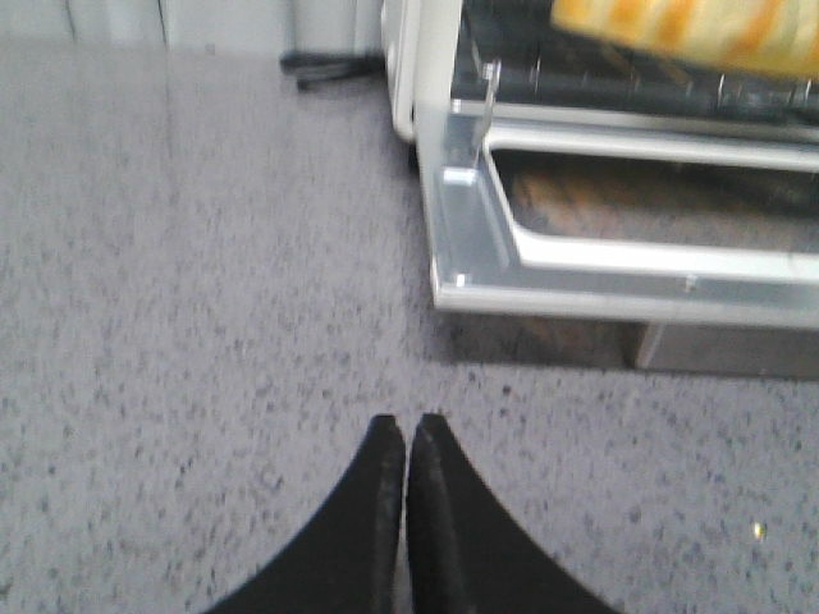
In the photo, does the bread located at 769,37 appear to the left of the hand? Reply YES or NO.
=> NO
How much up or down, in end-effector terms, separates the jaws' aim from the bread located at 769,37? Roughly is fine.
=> 74mm up
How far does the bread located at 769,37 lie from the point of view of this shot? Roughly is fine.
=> 285mm
